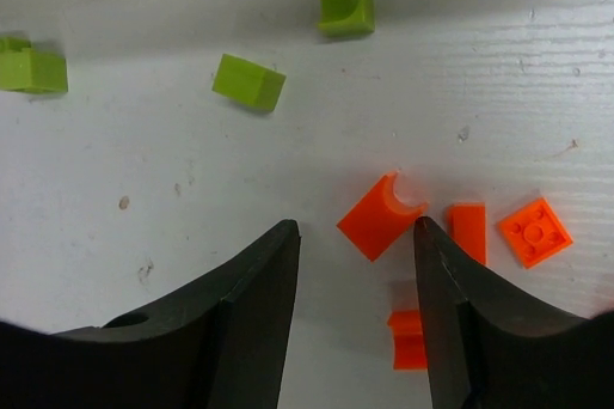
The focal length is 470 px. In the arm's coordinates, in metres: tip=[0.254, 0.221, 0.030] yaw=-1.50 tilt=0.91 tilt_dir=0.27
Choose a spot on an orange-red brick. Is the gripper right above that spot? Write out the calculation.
Orange-red brick: at (381, 215)
Going straight down, the gripper lands at: (356, 228)
Offset right in the picture ~ 0.009 m
Offset up in the picture ~ 0.004 m
Picture right, in the arm's axes = (cos(yaw), sin(yaw)) = (cos(-1.50), sin(-1.50)) = (0.071, -0.997)
Picture up, in the arm's axes = (-sin(yaw), cos(yaw)) = (0.997, 0.071)
Move = offset right * picture right + offset up * picture up = 0.009 * (0.071, -0.997) + 0.004 * (0.997, 0.071) = (0.005, -0.009) m
New position = tip + move = (0.254, 0.221) + (0.005, -0.009) = (0.259, 0.212) m
Length of the move = sqrt(0.005**2 + (-0.009)**2) = 0.010 m
Lined up (within 0.02 m)? 0.010 < 0.02, so yes
